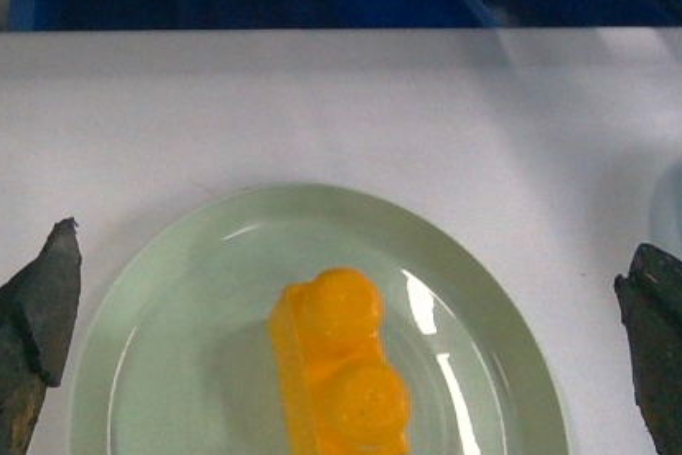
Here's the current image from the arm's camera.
The end effector points straight at the pale green plate seen at <173, 379> after shifting 2.0 inches to the left and 5.3 inches down.
Moving straight along its axis, the tool tip reaches the level of the pale green plate seen at <173, 379> after 3.6 inches.
The Euclidean distance from the gripper fingertips to the yellow two-stud block seen at <341, 393> is 4.7 inches.
